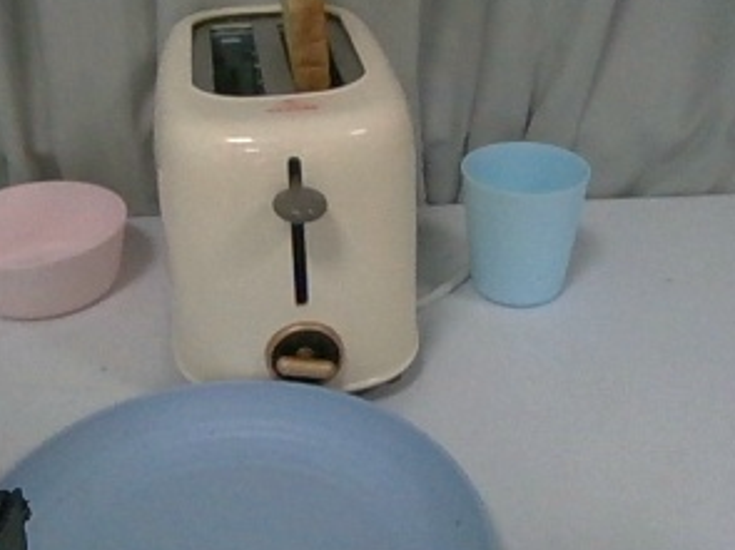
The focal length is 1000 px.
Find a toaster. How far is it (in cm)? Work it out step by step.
Pixel: (287, 187)
Edge pixels: (161, 200), (415, 197)
Size in pixels = sqrt((415 - 161)^2 + (200 - 197)^2) = 254 px
Real size: about 12.5 cm
Depth = focal length * real size / size in pixels = 1000 * 12.5 / 254 = 49.2 cm
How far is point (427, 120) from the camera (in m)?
0.682
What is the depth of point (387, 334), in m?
0.514
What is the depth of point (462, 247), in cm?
67.3
